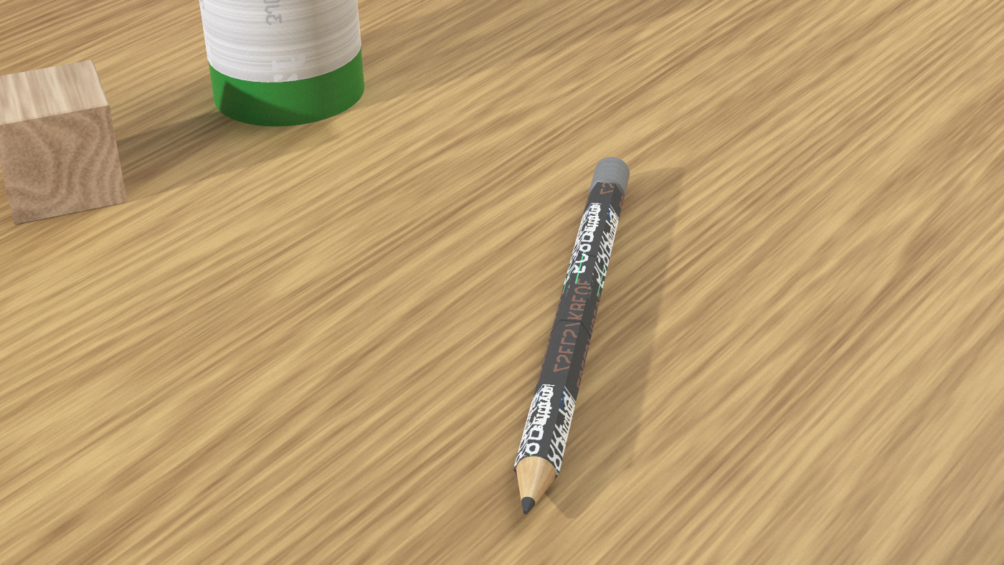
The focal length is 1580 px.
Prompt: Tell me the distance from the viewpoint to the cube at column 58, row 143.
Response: 17.0 inches

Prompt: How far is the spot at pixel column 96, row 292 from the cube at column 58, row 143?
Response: 1.9 inches

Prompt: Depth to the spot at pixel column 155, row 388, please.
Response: 14.7 inches

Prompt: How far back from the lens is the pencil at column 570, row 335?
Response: 14.6 inches

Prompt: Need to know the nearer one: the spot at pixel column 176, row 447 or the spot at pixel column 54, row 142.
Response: the spot at pixel column 176, row 447

